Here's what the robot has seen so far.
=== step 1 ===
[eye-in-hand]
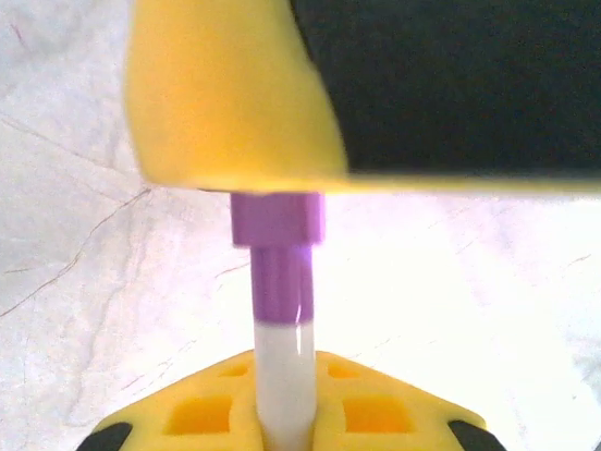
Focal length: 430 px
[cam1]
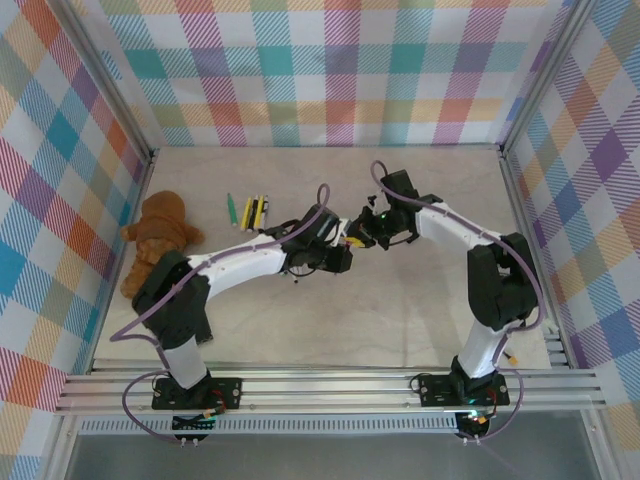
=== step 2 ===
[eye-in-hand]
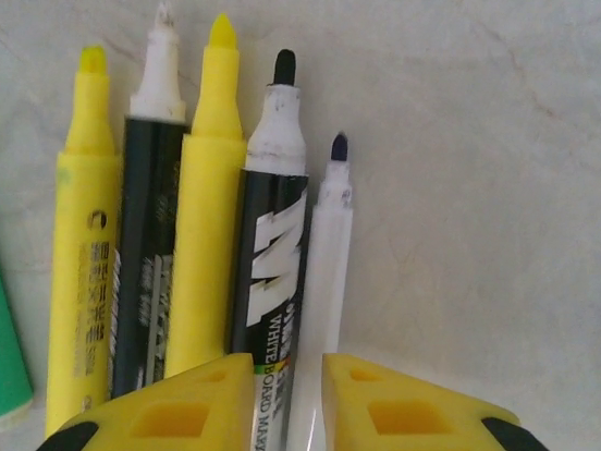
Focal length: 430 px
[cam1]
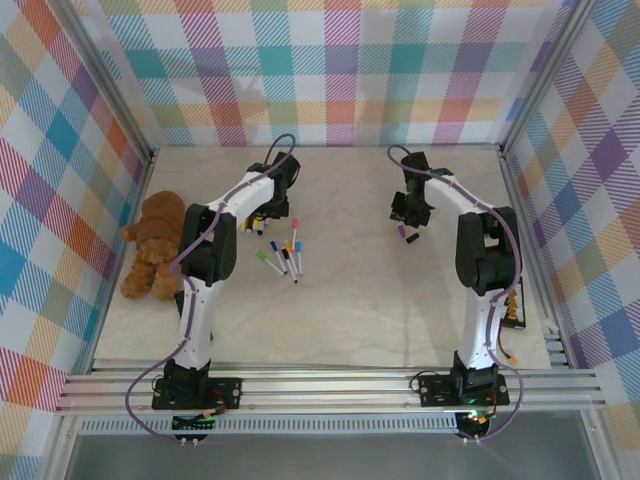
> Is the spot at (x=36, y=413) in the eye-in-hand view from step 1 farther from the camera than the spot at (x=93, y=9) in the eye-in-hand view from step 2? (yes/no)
yes
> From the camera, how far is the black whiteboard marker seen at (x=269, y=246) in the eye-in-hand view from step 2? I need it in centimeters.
9.1 centimeters
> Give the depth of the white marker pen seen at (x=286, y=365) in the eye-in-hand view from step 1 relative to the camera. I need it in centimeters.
6.1 centimeters
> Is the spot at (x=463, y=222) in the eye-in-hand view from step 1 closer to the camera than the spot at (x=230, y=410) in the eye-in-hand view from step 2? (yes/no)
no
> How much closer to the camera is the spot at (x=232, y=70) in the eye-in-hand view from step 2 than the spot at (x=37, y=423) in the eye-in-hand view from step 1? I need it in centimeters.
5.1 centimeters
